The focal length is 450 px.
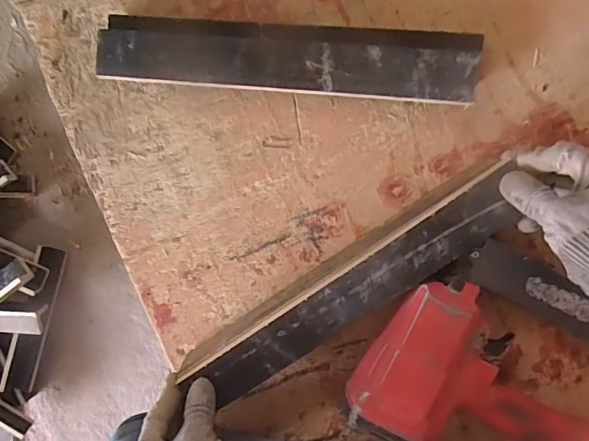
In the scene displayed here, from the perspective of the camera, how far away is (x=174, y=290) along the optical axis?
49.9 centimetres

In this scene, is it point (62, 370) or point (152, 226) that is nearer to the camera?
point (152, 226)

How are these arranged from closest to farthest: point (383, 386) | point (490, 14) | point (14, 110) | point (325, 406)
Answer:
point (383, 386)
point (490, 14)
point (325, 406)
point (14, 110)

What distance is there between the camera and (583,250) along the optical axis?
336 mm

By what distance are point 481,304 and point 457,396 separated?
10.3cm

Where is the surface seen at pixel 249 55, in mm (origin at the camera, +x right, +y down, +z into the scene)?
(-45, -163, 444)

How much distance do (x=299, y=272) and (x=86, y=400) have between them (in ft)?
3.517

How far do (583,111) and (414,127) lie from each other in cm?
16.0

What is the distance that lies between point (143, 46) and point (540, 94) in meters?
0.397

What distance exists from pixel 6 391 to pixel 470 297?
1.267 meters

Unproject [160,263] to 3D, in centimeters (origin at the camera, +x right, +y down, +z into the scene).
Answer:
(-15.1, 4.9, 49.7)

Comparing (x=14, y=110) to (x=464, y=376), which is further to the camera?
(x=14, y=110)

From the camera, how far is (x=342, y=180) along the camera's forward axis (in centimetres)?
47.2

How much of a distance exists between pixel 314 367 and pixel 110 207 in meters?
0.288

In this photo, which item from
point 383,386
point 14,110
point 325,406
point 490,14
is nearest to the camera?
point 383,386

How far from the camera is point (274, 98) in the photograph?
47.2 centimetres

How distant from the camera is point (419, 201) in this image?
459mm

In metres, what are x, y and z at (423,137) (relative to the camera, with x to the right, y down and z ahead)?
(0.129, -0.084, 0.463)

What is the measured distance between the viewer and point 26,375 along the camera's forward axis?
45.97 inches

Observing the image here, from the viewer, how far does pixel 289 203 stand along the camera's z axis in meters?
0.478

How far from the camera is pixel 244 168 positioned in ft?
1.574

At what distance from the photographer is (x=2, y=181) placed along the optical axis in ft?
3.747

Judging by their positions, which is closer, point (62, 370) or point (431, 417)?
point (431, 417)
